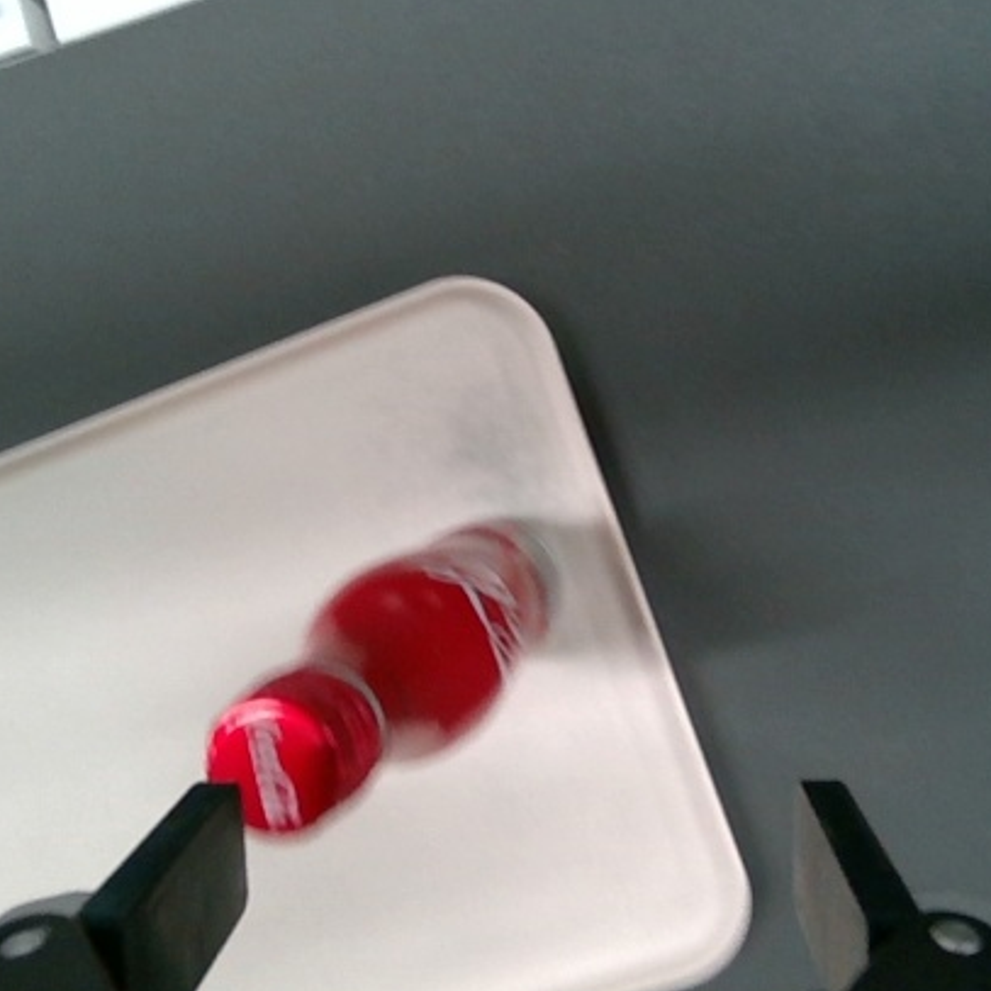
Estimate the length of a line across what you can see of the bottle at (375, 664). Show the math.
True size ≈ 4.3 cm
Endpoints: (327, 604), (441, 747)
Size in the image = sqrt((441 - 327)^2 + (747 - 604)^2) = 183 px
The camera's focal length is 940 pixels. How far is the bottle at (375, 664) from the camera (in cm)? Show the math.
Distance from the camera = focal length * true size / size in the image = 940 * 4.3 / 183 = 22.1 cm
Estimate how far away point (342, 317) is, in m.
0.349
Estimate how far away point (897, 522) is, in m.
0.331
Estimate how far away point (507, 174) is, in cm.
34.0
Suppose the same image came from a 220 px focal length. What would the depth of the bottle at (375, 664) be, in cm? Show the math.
Distance from the camera = focal length * true size / size in the image = 220 * 4.3 / 183 = 5.2 cm
